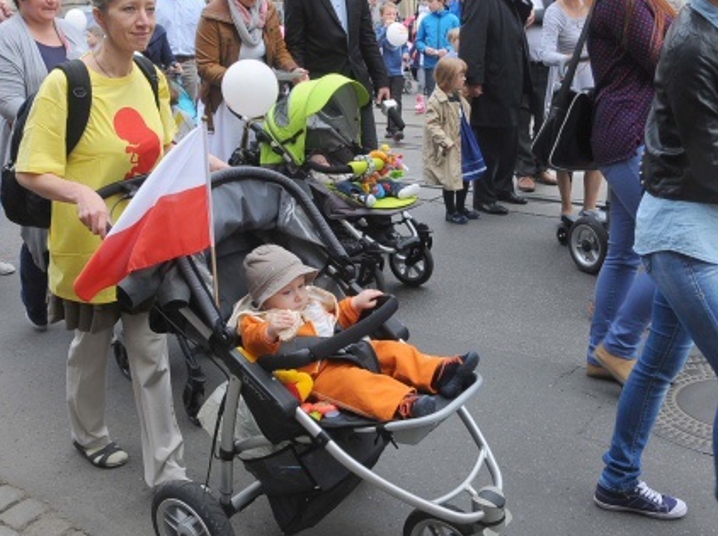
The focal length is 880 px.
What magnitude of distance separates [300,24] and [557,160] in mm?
3112

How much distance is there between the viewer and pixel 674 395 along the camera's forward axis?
14.2 feet

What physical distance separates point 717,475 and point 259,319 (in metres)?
1.56

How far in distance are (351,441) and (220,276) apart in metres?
1.01

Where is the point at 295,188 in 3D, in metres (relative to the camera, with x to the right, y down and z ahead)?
(-0.26, -0.33, 3.60)

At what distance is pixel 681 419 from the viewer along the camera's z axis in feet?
13.4

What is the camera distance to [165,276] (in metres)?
3.05

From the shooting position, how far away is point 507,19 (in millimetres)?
7531

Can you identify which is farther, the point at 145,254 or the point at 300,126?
the point at 300,126

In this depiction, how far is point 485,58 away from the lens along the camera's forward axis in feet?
24.7

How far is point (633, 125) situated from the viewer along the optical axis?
3.99 metres

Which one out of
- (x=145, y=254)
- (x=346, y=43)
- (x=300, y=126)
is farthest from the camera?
(x=346, y=43)

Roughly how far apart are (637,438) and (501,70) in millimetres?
4860

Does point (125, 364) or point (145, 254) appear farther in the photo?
point (125, 364)

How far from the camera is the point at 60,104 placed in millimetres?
3141

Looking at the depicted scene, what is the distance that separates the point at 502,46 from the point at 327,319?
16.6 ft

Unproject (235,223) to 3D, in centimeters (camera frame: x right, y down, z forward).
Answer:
(-49, -18, 348)

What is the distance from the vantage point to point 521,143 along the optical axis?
8595 millimetres

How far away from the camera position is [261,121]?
5644 millimetres

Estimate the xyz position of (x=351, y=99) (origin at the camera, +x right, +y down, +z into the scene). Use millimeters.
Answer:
(-49, -1070, 5575)

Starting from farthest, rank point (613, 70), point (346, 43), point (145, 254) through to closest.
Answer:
1. point (346, 43)
2. point (613, 70)
3. point (145, 254)

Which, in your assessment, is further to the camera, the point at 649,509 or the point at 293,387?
the point at 649,509

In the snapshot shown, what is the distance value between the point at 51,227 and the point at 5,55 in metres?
1.90
